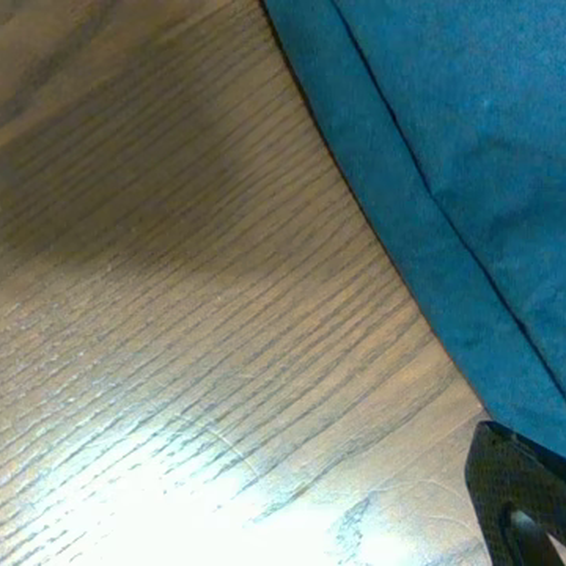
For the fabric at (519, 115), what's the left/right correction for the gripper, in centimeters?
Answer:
Looks like 10.9 cm right.
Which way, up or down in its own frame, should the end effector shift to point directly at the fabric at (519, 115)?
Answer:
Move up.
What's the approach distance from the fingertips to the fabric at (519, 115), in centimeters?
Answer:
Roughly 11.8 cm.
